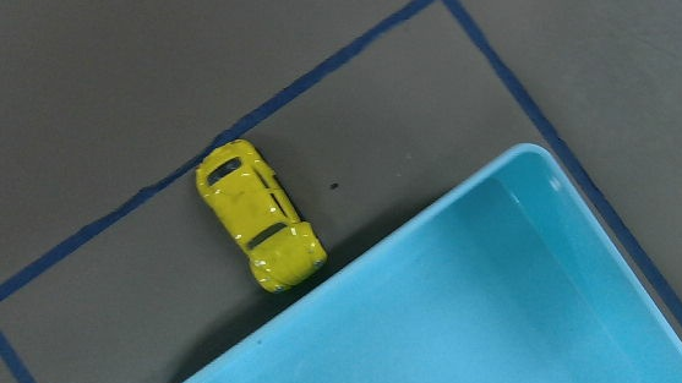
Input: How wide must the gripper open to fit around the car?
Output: 0.045m
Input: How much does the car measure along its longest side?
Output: 0.104m
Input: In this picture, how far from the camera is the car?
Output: 0.361m
